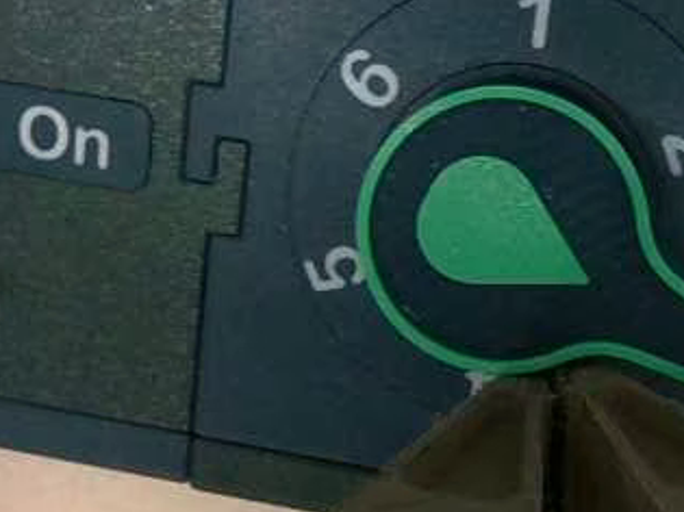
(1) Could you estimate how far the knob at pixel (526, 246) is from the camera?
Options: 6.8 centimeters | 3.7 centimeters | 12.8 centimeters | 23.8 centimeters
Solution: 12.8 centimeters
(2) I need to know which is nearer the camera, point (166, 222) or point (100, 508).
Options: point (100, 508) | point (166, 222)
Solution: point (166, 222)
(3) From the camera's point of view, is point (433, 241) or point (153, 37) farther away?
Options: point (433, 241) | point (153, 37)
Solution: point (153, 37)
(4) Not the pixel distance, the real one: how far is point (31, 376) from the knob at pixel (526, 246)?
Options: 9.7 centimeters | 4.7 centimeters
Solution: 9.7 centimeters
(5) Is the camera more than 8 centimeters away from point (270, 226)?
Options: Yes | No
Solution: Yes
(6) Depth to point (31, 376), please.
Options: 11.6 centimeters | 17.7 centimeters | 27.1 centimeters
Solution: 17.7 centimeters
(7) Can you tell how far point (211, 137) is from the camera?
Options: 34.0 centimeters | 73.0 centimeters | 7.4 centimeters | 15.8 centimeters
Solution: 15.8 centimeters
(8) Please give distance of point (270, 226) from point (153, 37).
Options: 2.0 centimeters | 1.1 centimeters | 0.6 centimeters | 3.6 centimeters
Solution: 3.6 centimeters
